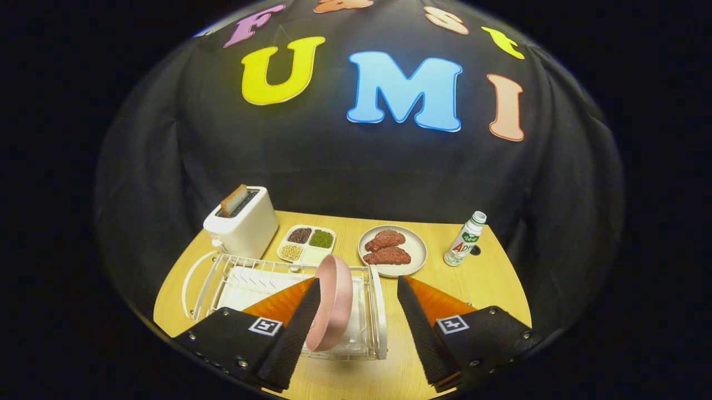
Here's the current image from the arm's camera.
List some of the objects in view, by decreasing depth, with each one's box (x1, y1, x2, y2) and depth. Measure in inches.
- brown fried meat: [365, 229, 406, 252], 20.9 in
- round plate: [358, 225, 427, 277], 20.8 in
- brown fried meat: [363, 247, 411, 265], 18.7 in
- white divided tray: [277, 224, 336, 266], 18.6 in
- bread slice: [220, 184, 248, 217], 15.6 in
- white bottle: [443, 211, 486, 267], 15.5 in
- white toaster: [203, 186, 279, 259], 15.3 in
- blue letter: [347, 52, 462, 132], 14.7 in
- dish drying rack: [192, 253, 387, 361], 14.1 in

